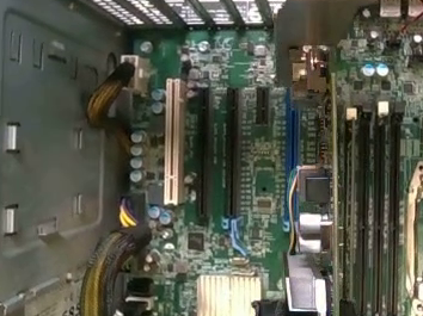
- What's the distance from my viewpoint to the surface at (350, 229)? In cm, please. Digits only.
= 31.0
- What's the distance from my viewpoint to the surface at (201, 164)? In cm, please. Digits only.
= 33.4
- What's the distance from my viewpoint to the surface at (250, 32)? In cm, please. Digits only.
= 32.8
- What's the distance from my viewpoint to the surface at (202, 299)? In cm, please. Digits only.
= 33.1
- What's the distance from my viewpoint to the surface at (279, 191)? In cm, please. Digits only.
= 32.4
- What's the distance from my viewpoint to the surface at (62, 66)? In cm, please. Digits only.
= 27.1
